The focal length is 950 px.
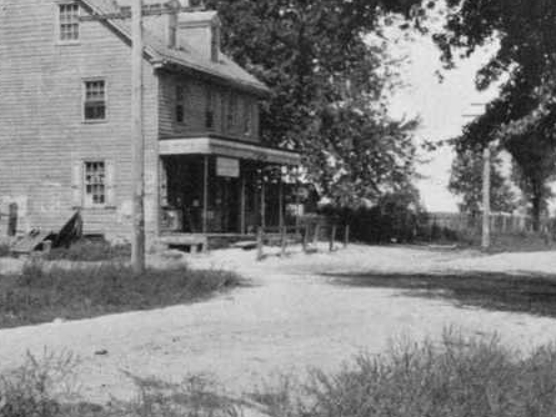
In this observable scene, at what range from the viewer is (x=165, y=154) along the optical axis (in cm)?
3053

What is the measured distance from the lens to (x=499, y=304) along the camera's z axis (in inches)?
665

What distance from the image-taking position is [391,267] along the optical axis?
1054 inches

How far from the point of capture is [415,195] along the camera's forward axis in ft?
180

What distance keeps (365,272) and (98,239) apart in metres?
10.3

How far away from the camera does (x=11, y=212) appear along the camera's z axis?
31711mm

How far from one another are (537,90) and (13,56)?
21230 millimetres

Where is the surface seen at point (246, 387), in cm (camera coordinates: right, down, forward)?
(-27, 155, 815)

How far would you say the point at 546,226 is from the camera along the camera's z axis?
74610 millimetres

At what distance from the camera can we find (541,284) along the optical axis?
2277cm

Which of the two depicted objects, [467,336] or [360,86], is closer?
[467,336]

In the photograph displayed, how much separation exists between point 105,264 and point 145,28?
56.6 feet

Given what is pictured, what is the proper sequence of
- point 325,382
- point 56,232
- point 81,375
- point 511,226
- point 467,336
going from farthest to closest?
point 511,226, point 56,232, point 467,336, point 81,375, point 325,382

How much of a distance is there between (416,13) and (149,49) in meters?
14.0

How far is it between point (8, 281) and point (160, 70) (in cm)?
1648

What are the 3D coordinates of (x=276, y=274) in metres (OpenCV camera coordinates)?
(-0.03, 1.50, 21.75)

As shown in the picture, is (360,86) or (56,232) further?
(360,86)

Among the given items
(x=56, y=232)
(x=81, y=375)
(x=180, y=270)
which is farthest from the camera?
(x=56, y=232)

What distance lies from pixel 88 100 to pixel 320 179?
1645 centimetres

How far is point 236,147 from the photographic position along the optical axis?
31328 millimetres

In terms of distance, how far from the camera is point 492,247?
152 feet

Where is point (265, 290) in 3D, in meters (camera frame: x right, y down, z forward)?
(-0.23, 1.50, 17.36)

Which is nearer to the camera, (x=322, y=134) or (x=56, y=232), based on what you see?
(x=56, y=232)
